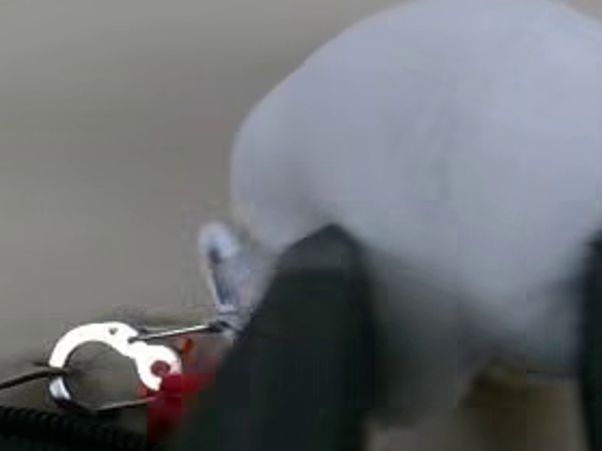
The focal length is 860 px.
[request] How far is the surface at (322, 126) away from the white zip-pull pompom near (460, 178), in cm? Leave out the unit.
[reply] 1.7
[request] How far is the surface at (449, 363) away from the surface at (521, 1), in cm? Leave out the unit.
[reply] 4.2
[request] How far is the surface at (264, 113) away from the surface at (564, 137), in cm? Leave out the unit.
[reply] 4.3
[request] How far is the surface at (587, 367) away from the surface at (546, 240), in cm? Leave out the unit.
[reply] 1.3
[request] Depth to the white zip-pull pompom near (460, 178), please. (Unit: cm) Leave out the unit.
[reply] 8.4
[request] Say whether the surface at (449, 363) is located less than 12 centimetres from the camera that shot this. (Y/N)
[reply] Y.
